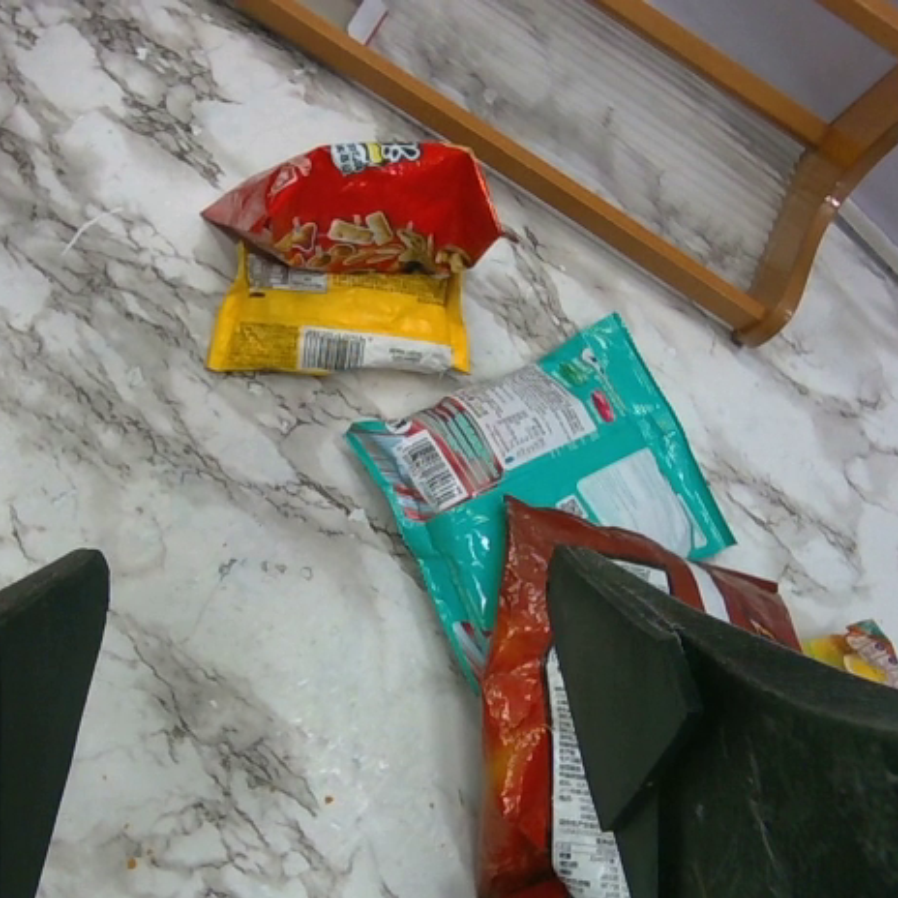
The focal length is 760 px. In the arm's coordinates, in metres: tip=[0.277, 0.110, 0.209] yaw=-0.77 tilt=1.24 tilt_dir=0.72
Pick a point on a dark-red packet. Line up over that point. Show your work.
Dark-red packet: at (552, 736)
Going straight down, the gripper lands at: (230, 662)
Offset right in the image ≈ 0.121 m
Offset up in the image ≈ -0.032 m
Image right, in the arm's axes = (cos(yaw), sin(yaw)) = (cos(-0.77), sin(-0.77)) = (0.718, -0.696)
Image up, in the arm's axes = (-sin(yaw), cos(yaw)) = (0.696, 0.718)
Move = offset right × image right + offset up × image up = 0.121 × (0.718, -0.696) + (-0.032) × (0.696, 0.718) = (0.065, -0.107) m
New position = tip + move = (0.277, 0.110) + (0.065, -0.107) = (0.342, 0.003) m
Length of the move = √(0.065² + (-0.107)²) = 0.125 m
Lined up before the move (within 0.02 m)? 0.125 ≥ 0.02, so no
